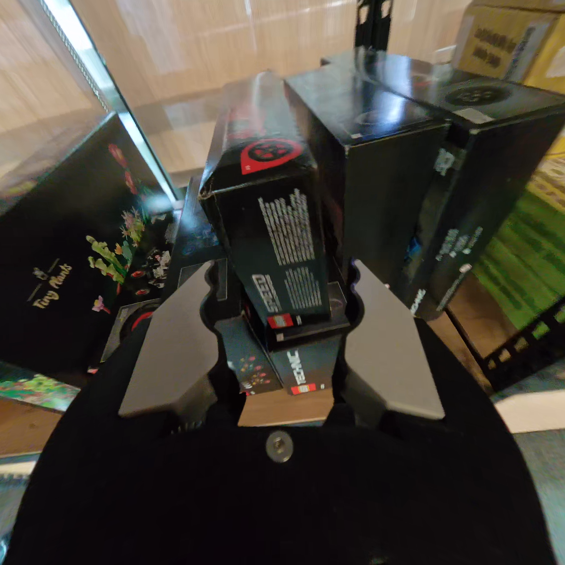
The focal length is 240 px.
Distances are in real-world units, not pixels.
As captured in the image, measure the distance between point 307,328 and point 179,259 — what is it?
0.139 meters

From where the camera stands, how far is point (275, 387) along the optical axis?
0.313m

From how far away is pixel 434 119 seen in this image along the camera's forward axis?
0.170 meters

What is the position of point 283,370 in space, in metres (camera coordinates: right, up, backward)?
(0.001, -0.091, -0.243)

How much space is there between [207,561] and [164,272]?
0.293 meters

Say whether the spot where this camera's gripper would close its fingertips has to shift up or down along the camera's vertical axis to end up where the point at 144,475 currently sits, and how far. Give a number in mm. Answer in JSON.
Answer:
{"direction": "down", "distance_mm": 51}

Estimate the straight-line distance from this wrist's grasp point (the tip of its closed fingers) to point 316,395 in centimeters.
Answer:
22.9

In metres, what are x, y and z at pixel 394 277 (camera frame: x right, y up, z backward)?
(0.135, 0.007, -0.287)

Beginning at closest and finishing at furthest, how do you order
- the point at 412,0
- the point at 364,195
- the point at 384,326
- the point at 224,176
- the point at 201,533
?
1. the point at 201,533
2. the point at 384,326
3. the point at 224,176
4. the point at 364,195
5. the point at 412,0

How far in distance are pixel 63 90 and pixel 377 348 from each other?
82.3 cm

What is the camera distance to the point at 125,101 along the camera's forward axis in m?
0.577

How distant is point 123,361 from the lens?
7.1 cm

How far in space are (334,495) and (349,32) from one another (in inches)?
29.49

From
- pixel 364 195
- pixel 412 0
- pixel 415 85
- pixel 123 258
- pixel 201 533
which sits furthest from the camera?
pixel 412 0

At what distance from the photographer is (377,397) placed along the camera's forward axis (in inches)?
2.48

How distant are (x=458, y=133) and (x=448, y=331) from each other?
0.267 meters

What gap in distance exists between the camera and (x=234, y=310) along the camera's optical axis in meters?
0.181

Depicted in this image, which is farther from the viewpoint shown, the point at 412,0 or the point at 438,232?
the point at 412,0

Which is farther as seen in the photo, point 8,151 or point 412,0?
point 8,151

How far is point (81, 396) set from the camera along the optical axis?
62 mm

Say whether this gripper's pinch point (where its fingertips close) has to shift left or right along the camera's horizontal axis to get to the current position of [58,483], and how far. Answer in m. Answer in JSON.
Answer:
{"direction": "left", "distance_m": 0.045}

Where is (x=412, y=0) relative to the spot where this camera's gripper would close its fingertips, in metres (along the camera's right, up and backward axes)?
(0.257, 0.543, -0.317)

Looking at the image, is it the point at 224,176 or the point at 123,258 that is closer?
the point at 224,176

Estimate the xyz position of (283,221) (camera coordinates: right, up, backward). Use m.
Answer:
(0.000, 0.034, -0.132)

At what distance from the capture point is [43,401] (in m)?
0.223

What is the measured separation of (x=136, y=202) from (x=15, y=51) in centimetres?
47.5

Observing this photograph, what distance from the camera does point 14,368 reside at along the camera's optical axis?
174 mm
